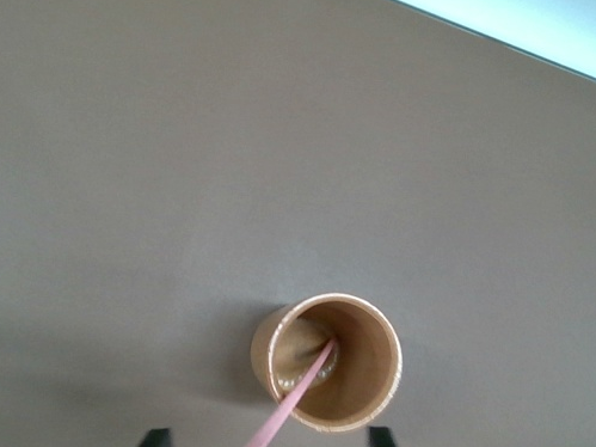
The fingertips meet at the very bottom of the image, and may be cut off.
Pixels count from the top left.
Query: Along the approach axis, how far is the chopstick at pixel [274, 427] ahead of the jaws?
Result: 57 mm.
